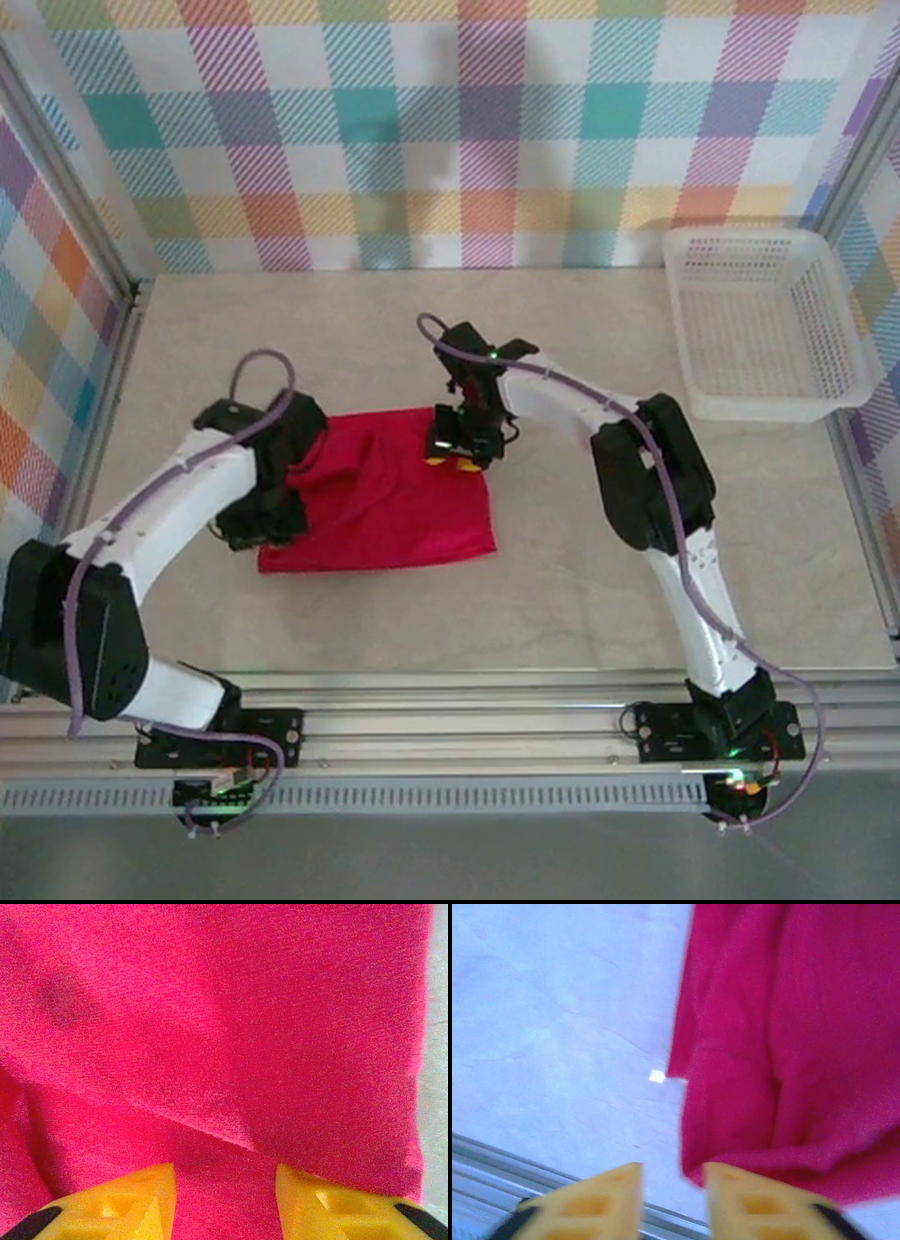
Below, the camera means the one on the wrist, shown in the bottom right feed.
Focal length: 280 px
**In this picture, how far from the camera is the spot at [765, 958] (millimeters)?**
138 millimeters.

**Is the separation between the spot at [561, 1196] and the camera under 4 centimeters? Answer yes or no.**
No.

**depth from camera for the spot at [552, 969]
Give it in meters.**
0.174 meters.

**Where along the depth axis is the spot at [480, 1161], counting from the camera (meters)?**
0.270 meters.

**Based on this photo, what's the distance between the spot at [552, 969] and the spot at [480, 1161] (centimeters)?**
21.3 centimeters.

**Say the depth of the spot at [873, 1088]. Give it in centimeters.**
13.2 centimeters.

